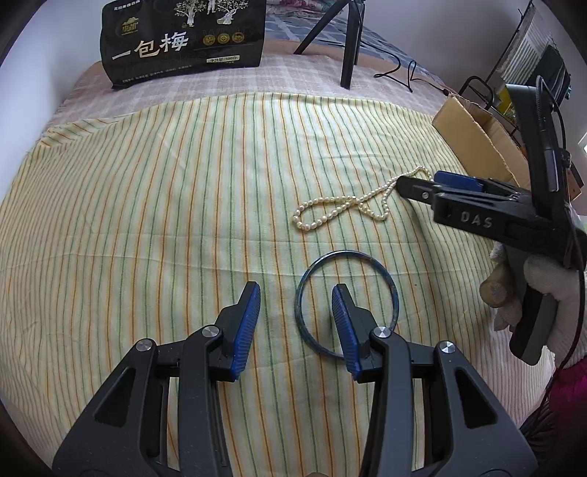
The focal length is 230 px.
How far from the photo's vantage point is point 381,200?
0.173 metres

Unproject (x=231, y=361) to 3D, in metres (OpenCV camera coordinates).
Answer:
(-0.022, 0.045, 0.067)

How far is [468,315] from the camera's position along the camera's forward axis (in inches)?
5.52

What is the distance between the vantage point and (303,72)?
270 mm

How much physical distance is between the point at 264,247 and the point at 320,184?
0.067 meters

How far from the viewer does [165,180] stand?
14.4 centimetres

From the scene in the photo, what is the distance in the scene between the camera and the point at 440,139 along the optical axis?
0.828 ft

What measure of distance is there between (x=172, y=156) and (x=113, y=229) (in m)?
0.074

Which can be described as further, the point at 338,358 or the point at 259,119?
the point at 259,119

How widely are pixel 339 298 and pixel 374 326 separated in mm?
25

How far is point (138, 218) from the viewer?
12.6cm

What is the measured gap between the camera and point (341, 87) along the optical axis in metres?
0.265

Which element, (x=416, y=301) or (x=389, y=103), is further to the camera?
(x=389, y=103)

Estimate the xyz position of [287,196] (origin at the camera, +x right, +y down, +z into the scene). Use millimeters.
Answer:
(-5, -24, 158)

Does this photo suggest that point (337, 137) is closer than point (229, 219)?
No

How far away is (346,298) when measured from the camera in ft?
0.337

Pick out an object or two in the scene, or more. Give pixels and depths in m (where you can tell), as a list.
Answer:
- dark blue bangle (345, 251)
- black snack bag (183, 40)
- striped cloth (146, 191): 0.136 m

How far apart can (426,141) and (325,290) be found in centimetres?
24.0
